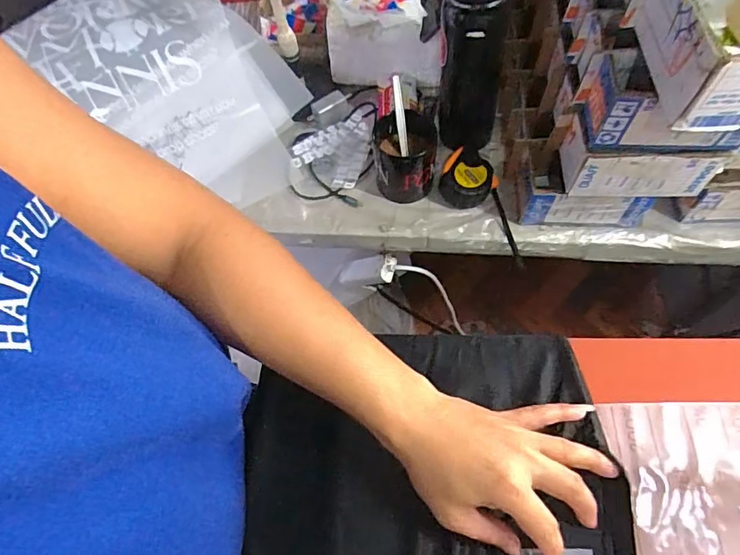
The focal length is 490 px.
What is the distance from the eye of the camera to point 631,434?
0.41 meters

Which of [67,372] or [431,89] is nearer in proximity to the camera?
[67,372]

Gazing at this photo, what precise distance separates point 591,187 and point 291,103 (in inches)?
17.33

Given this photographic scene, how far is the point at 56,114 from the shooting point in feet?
0.83

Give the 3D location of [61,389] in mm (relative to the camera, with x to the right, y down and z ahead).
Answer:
(-121, 44, 199)

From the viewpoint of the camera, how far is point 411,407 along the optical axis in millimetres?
356

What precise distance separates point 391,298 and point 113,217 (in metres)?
0.63

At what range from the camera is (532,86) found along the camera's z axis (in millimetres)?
658

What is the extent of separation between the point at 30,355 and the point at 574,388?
389 millimetres

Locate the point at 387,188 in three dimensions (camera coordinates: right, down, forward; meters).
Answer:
(0.026, -0.124, 0.682)

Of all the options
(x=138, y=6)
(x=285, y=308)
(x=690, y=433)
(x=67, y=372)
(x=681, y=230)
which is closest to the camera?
(x=67, y=372)

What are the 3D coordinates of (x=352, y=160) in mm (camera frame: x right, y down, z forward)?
(-24, -173, 728)

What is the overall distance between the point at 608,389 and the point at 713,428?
0.289ft

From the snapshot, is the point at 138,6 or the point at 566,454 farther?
the point at 138,6

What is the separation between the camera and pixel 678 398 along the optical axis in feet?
1.39

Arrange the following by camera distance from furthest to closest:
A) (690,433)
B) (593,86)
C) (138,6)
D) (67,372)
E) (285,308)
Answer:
(138,6), (593,86), (690,433), (285,308), (67,372)

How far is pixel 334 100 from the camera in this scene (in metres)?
0.76

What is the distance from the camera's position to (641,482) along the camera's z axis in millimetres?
395

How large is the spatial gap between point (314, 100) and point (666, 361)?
0.57 metres

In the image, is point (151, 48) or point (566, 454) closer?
point (566, 454)

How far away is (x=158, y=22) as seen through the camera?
68.2 cm

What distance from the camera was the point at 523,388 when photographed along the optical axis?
0.43 m

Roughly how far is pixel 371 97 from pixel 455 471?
0.60m
